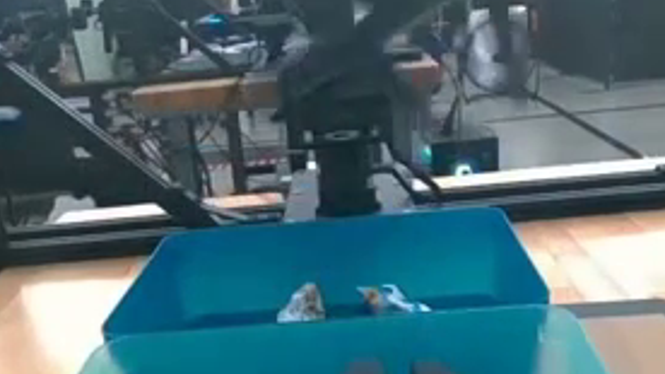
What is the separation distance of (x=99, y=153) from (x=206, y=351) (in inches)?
15.36

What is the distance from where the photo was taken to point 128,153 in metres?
0.765

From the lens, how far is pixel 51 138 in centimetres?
81.8

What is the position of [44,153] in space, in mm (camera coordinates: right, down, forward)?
(-309, -35, 834)

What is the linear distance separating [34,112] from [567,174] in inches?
21.66

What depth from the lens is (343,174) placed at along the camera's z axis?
2.424ft

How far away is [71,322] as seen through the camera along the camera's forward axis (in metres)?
0.635

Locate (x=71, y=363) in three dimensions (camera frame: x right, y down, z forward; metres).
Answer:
(-0.194, 0.130, 0.560)

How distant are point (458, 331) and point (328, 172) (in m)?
0.349

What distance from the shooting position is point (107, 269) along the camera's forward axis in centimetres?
75.3

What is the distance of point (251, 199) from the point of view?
2.952ft

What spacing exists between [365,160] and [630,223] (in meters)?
0.258

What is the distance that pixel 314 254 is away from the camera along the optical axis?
1.964ft

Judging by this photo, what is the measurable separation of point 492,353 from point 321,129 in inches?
13.97

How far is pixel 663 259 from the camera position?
629 mm

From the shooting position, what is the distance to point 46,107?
754 millimetres

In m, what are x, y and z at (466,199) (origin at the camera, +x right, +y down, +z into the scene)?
(0.138, 0.014, 0.799)
